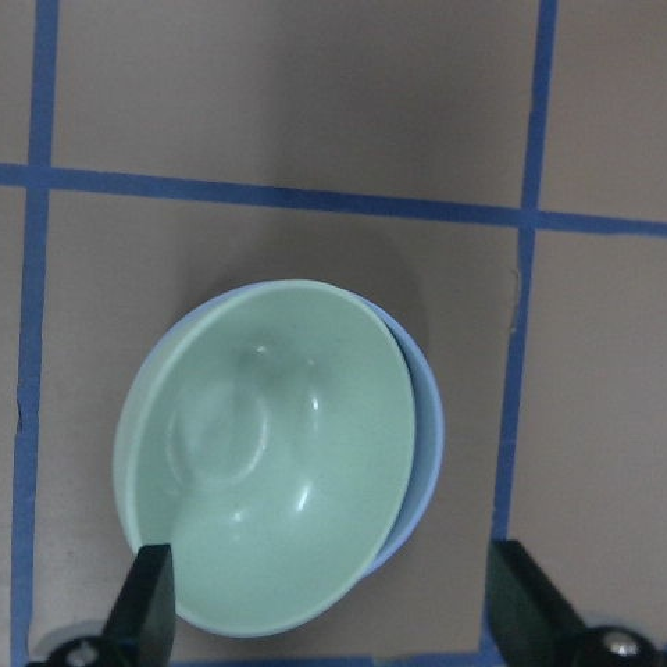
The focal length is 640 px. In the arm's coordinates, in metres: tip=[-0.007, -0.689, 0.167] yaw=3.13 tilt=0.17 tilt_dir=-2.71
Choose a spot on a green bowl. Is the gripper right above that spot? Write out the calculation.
Green bowl: pixel (263, 448)
Going straight down, the gripper lands at: (257, 443)
Offset right in the picture ≈ 0.003 m
Offset up in the picture ≈ -0.003 m
Picture right, in the arm's axes = (cos(yaw), sin(yaw)) = (cos(3.13), sin(3.13)) = (-1.000, 0.012)
Picture up, in the arm's axes = (-sin(yaw), cos(yaw)) = (-0.012, -1.000)
Move = offset right · picture right + offset up · picture up = 0.003 · (-1.000, 0.012) + (-0.003) · (-0.012, -1.000) = (-0.003, 0.003) m
Goal = tip + move = (-0.007, -0.689) + (-0.003, 0.003) = (-0.010, -0.686) m
Distance to move = √((-0.003)² + 0.003²) = 0.004 m
Lined up (within 0.02 m)? 0.004 < 0.02, so yes
